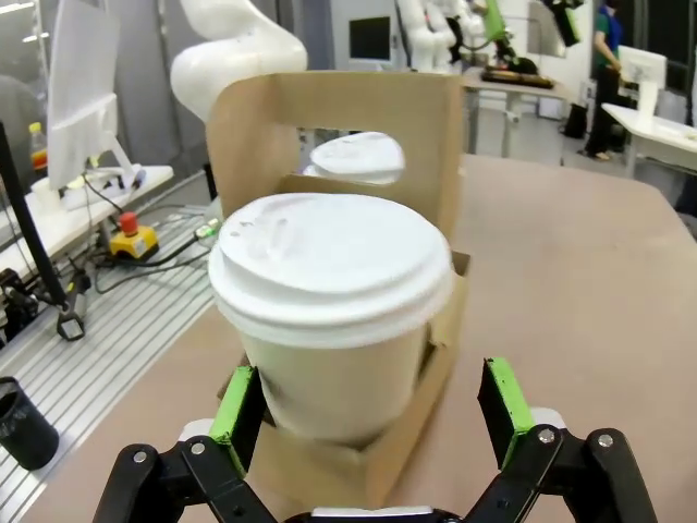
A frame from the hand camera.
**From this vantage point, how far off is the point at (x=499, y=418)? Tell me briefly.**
Around 11.8 cm.

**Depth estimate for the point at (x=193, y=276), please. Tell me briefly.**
The camera is 70.5 cm from the point at (x=193, y=276).

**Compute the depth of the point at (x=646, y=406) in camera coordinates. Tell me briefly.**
It's roughly 24.0 cm from the lens.

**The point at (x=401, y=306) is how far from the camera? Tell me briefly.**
Somewhere near 11.3 cm.

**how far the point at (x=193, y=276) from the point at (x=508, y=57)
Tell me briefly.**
About 200.2 cm.

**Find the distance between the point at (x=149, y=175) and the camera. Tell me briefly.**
The point at (x=149, y=175) sits about 89.8 cm away.

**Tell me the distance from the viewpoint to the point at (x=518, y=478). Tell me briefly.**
The depth is 8.2 cm.

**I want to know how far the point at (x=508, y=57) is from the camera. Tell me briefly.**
Close to 183.9 cm.

